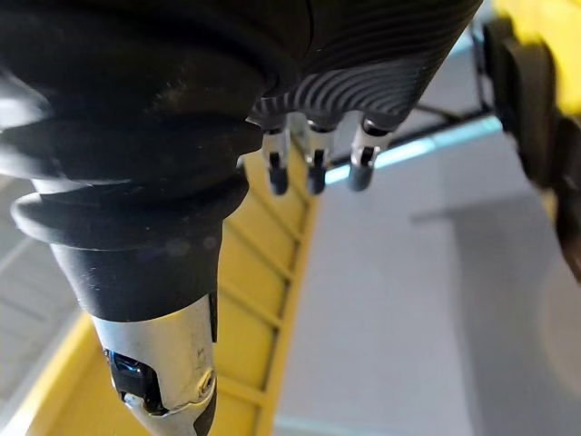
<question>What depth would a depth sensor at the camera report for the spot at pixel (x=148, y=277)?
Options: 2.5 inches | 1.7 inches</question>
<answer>2.5 inches</answer>
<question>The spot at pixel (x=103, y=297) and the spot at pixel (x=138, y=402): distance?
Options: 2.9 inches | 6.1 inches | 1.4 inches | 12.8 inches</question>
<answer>1.4 inches</answer>
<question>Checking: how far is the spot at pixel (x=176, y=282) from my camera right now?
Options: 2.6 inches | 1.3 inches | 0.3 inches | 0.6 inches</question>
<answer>2.6 inches</answer>
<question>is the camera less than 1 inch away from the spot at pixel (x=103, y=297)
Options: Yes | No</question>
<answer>No</answer>
